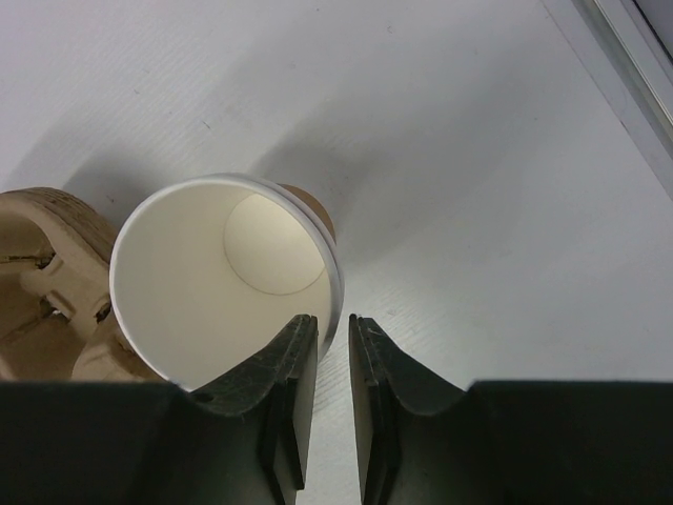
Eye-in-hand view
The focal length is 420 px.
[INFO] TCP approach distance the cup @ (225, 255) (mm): 56
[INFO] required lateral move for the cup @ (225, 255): left
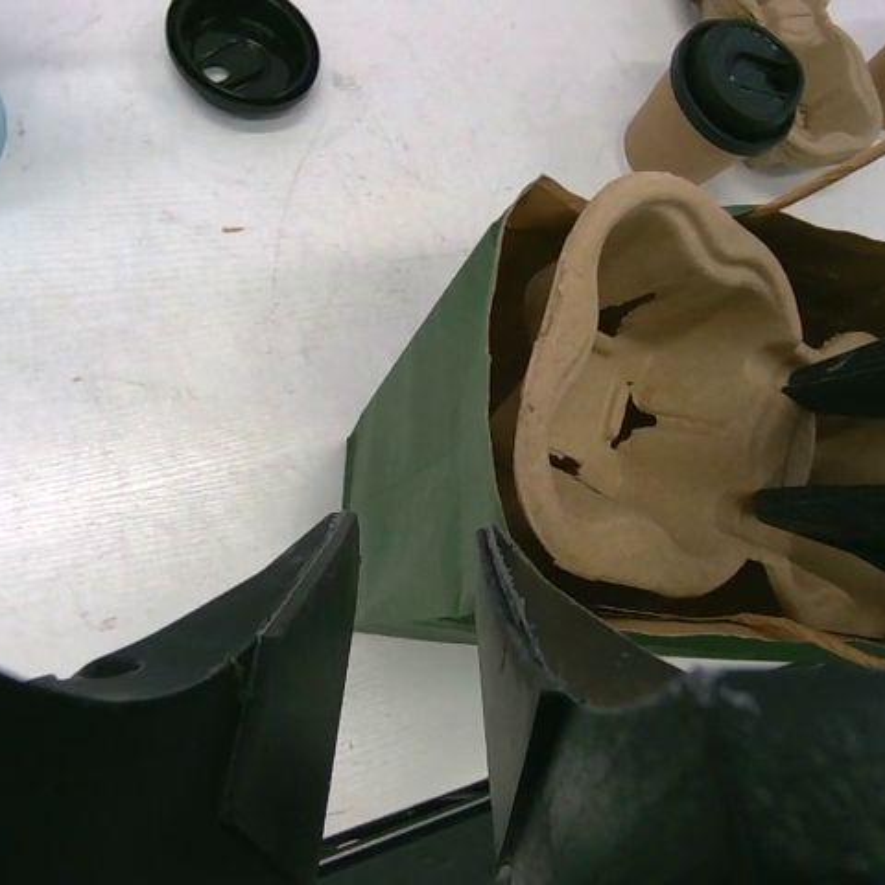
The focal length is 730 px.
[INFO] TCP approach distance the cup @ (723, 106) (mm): 348
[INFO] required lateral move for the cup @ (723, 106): right
